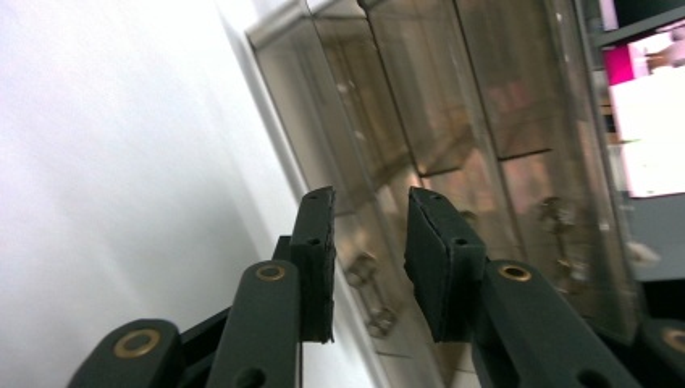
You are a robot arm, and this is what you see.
How far off is the point at (155, 71) from whoever took this picture, in cm? Digits only.
=> 10.7
Find the distance between the point at (301, 173) and the camera. In cm, please. Digits only.
=> 15.0
Find the real distance, not the image one, between the point at (155, 71) and the point at (446, 131). In cm, please. Digits only.
=> 10.5
In this picture, how far from the camera is the point at (346, 125), in cm? Digits only.
=> 16.1
